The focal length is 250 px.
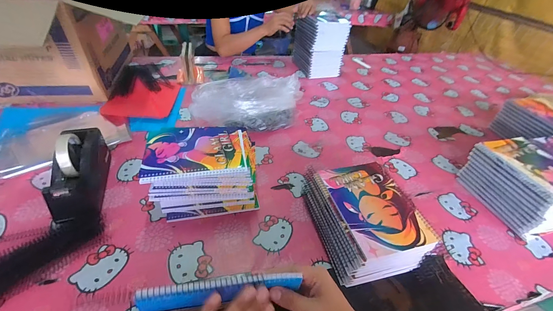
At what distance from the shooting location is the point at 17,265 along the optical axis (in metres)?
0.437

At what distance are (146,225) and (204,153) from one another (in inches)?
7.47

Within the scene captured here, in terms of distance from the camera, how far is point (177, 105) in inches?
34.68

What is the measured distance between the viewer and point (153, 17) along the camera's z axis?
1.905 metres

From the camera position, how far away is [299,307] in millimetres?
316

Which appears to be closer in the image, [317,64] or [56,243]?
[56,243]

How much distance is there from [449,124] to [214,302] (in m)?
1.018

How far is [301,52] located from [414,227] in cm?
92.8

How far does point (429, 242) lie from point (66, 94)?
1088mm

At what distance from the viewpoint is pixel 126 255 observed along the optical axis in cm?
47.4

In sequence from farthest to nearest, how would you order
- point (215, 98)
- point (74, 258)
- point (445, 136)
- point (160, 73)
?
point (160, 73) > point (445, 136) > point (215, 98) > point (74, 258)

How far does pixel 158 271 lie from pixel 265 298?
10.07 inches

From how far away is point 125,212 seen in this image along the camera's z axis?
1.782ft

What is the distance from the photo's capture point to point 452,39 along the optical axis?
1.964 meters

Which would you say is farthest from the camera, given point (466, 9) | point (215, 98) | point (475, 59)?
point (466, 9)

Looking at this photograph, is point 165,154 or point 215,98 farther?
point 215,98

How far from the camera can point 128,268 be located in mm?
458

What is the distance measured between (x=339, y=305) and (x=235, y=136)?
395 mm

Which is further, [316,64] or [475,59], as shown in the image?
[475,59]

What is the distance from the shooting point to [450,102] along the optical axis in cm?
108.9

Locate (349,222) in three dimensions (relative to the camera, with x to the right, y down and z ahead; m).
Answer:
(0.127, 0.117, 0.440)

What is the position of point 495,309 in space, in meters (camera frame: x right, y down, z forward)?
(0.403, 0.284, 0.467)

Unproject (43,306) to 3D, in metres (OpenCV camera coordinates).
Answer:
(-0.366, 0.237, 0.400)
